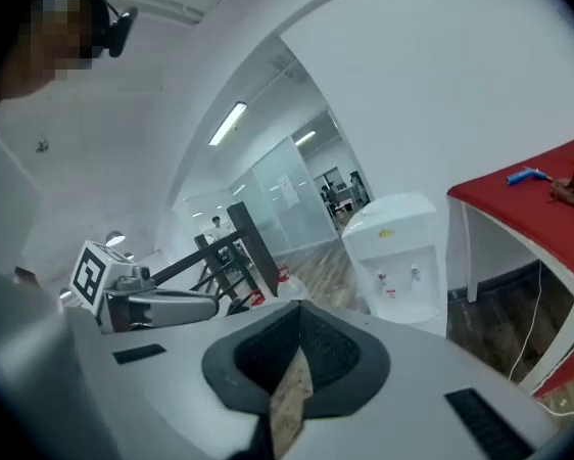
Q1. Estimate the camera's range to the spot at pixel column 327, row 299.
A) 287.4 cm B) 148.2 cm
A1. B

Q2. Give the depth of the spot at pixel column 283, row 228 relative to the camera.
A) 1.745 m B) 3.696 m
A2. B

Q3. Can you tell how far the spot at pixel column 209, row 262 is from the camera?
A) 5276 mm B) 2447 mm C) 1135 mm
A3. B

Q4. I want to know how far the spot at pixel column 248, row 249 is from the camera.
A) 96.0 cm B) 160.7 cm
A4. B

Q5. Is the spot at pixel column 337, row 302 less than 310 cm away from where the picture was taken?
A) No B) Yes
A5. B

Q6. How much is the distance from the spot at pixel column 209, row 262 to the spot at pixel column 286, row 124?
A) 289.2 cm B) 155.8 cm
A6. A

